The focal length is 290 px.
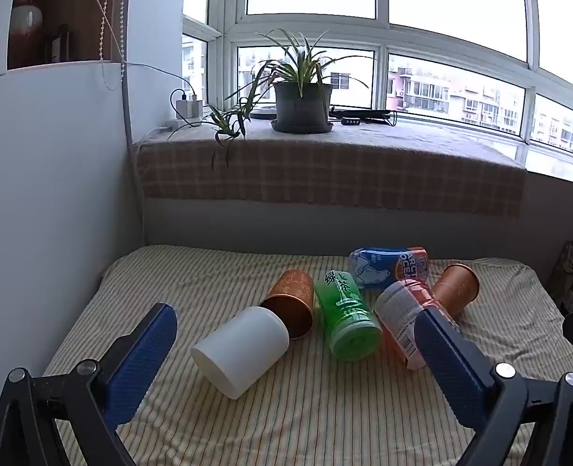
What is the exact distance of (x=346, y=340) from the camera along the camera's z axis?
30.2 centimetres

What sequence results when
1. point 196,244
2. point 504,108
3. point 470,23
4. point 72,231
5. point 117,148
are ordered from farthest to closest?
point 504,108, point 470,23, point 196,244, point 117,148, point 72,231

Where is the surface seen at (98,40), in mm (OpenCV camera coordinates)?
(-387, -388, 392)

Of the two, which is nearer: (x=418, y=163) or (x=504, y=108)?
(x=418, y=163)

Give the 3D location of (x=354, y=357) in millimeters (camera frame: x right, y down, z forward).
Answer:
(81, 150, 316)

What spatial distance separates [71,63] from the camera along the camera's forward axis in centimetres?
33.3

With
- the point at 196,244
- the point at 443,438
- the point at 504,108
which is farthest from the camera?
the point at 504,108

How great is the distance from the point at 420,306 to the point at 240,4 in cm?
131.7

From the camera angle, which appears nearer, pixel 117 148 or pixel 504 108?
pixel 117 148

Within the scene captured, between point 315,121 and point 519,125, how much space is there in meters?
1.335

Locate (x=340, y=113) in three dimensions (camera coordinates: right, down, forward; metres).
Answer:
(0.176, -0.391, 0.868)

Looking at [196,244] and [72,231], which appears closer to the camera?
[72,231]

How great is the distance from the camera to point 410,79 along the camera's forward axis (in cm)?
109.6

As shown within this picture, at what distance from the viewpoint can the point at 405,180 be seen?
0.548 meters

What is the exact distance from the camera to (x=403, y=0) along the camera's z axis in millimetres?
906

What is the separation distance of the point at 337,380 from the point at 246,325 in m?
0.126

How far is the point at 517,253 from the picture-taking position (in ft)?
1.946

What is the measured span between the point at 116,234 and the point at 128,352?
0.577 metres

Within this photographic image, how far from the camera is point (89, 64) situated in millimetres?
376

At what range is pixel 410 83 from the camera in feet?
3.628

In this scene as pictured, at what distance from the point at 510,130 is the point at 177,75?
158.4 centimetres

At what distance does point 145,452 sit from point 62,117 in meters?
0.502

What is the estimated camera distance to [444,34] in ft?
3.133
